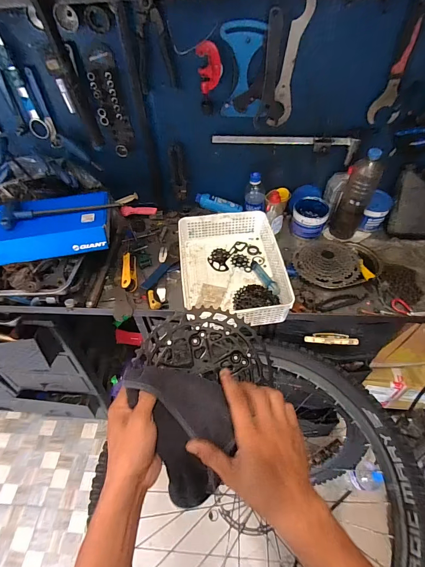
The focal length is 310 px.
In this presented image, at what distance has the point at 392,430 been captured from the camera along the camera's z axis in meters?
0.684

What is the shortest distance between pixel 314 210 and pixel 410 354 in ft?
1.762

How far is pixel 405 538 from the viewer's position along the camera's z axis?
0.581 metres

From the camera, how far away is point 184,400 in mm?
403

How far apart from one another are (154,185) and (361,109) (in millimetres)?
610

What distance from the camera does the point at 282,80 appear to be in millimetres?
755

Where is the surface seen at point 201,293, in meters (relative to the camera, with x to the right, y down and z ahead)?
(-0.029, 0.025, 0.804)

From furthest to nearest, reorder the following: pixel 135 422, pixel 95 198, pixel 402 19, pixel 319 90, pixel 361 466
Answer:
pixel 361 466, pixel 95 198, pixel 319 90, pixel 402 19, pixel 135 422

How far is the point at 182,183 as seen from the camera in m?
0.972

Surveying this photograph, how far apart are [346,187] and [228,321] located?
624mm

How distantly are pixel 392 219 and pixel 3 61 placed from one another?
1100mm

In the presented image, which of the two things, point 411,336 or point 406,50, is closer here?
point 406,50

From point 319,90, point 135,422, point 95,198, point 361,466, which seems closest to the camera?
point 135,422

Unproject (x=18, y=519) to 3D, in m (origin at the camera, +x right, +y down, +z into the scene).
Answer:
(-0.746, 0.907, 1.205)

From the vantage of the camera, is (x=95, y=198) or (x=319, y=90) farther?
(x=95, y=198)

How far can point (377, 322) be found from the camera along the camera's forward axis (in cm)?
83.0

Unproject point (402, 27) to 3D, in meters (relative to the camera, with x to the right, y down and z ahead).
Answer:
(0.401, -0.540, 0.662)

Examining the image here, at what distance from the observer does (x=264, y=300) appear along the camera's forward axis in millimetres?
768

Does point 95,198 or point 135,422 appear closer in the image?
point 135,422

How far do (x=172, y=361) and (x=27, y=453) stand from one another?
54.41 inches

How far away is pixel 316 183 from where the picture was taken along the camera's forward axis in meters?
0.931

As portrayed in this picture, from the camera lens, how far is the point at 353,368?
965 millimetres

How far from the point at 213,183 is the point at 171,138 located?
0.177 meters
